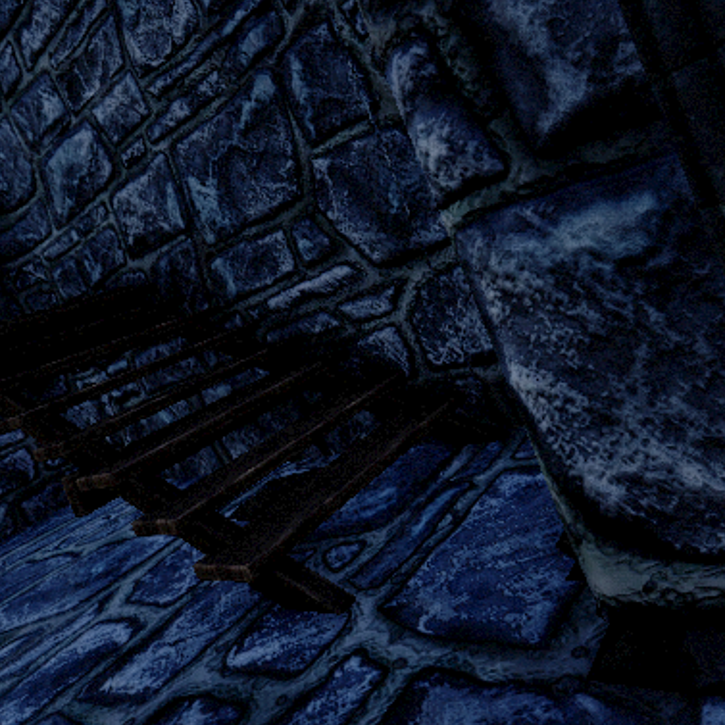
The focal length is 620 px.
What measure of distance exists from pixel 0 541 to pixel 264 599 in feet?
14.6

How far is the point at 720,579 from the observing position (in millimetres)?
1388

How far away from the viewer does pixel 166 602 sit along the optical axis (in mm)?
2867

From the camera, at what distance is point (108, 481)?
2.60m

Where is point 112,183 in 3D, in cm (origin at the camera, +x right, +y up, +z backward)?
(-202, 145, -471)

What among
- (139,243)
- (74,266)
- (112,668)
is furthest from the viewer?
(74,266)

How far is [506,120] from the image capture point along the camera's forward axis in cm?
129

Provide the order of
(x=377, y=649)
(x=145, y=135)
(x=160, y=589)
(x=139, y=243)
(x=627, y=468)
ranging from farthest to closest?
1. (x=139, y=243)
2. (x=145, y=135)
3. (x=160, y=589)
4. (x=377, y=649)
5. (x=627, y=468)

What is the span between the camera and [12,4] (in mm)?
4712

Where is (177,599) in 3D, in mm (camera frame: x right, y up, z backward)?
(-848, -1062, -2859)

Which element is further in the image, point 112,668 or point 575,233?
point 112,668

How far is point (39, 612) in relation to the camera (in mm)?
3391

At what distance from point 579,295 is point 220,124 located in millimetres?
3216

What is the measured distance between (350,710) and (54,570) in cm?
315

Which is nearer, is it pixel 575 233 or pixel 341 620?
pixel 575 233

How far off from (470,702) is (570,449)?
66 cm

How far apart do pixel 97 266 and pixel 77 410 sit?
1.74 m

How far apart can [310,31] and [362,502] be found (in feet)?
8.39

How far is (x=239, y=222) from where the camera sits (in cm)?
405

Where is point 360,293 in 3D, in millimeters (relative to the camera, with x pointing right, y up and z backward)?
(-20, 428, -3678)

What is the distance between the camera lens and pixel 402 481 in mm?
3249

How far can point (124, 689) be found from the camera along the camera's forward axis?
7.39 feet

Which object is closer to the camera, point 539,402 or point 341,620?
point 539,402
